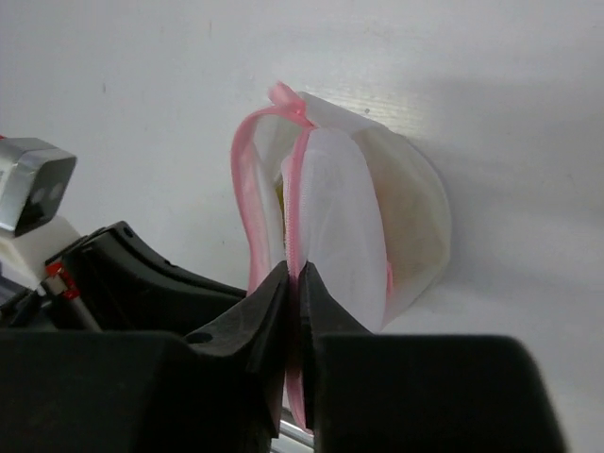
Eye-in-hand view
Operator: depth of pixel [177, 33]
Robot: ~0.388 m
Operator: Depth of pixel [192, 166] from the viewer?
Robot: ~0.405 m
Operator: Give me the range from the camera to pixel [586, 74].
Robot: ~0.260 m
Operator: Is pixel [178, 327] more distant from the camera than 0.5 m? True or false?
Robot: False
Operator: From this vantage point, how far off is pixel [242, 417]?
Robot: ~0.074 m
